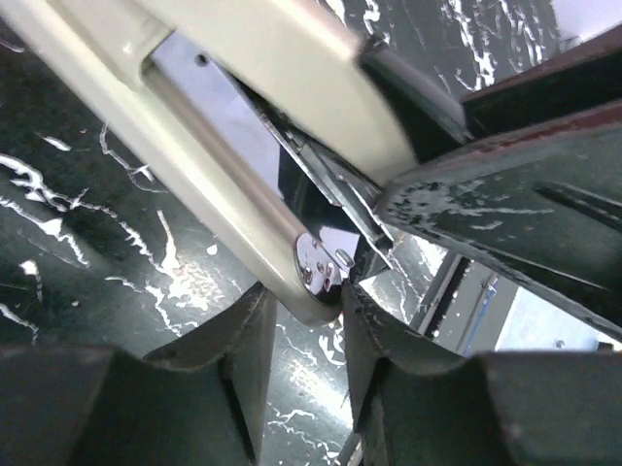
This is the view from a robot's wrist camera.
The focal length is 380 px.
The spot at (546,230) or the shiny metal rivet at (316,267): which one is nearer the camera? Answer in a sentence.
The spot at (546,230) is closer.
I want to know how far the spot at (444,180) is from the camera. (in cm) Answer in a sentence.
Its depth is about 8.5 cm.
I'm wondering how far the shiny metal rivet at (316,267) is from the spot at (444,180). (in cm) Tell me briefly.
Just about 5.8 cm.
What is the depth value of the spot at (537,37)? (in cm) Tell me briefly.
Looks like 53.5 cm.
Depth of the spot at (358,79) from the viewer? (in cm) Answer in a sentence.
The camera is 8.5 cm from the spot at (358,79).
